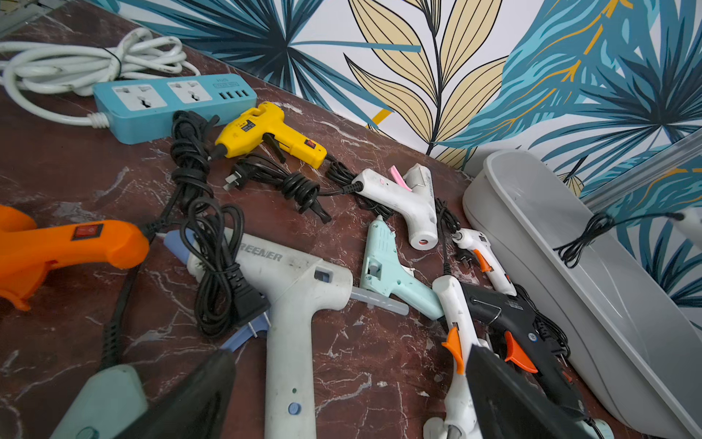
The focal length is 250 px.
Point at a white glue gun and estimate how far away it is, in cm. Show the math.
Position in the image: (469, 238)
Edges: (460, 228), (516, 292)
Apparent span = √((516 - 460)² + (292 - 228)²) = 85 px
Actual span ≈ 12.8 cm
Depth = focal length · actual span / apparent span = 250 · 12.8 / 85 = 37.6 cm
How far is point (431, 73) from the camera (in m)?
0.45
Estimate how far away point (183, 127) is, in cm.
24.0
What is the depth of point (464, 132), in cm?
54.3
